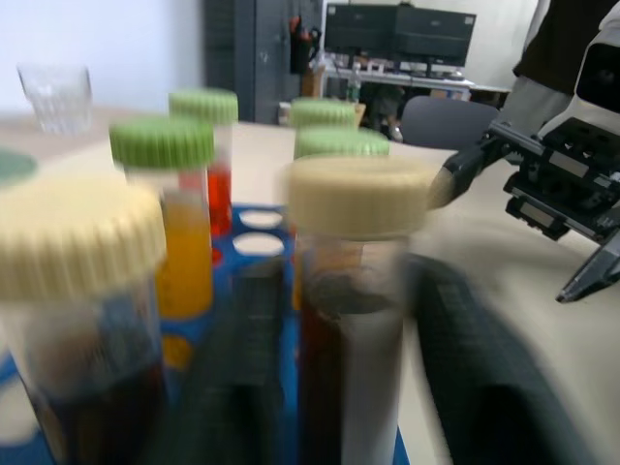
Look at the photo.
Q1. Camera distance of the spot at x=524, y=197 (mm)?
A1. 227 mm from the camera.

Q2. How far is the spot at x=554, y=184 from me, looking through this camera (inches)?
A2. Roughly 8.5 in.

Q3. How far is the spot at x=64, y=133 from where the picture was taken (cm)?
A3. Close to 50.9 cm.

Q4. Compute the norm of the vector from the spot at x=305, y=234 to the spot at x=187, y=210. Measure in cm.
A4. Close to 7.3 cm.

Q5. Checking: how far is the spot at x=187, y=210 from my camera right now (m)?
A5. Somewhere near 0.139 m.

